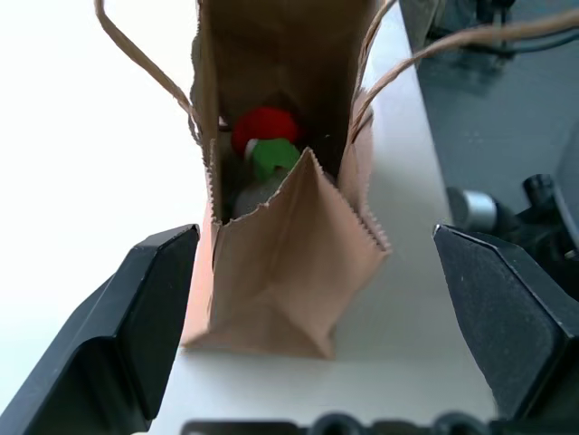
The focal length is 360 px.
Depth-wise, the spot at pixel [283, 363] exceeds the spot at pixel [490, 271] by 13.7 centimeters.
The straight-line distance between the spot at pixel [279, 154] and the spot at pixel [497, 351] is 17.6 centimeters.
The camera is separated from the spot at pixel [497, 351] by 7.4 centimeters.
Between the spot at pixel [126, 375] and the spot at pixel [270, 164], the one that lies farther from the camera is the spot at pixel [270, 164].
